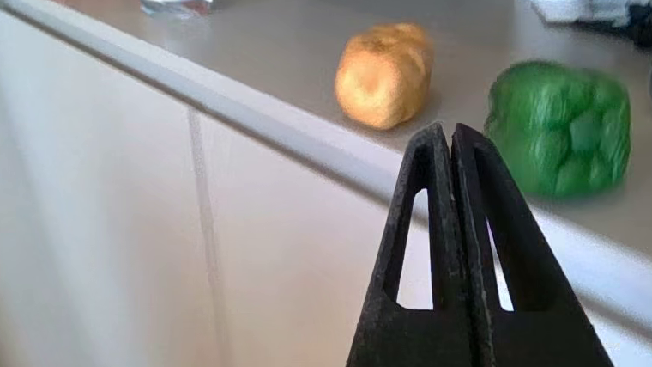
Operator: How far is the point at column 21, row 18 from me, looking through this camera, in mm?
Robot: 756 millimeters
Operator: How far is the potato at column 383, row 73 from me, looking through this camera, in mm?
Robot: 351 millimeters
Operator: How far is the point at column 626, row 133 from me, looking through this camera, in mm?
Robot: 277 millimeters
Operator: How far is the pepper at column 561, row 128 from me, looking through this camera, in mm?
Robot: 270 millimeters
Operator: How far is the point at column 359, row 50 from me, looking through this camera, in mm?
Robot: 361 millimeters
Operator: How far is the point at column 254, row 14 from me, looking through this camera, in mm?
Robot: 613 millimeters
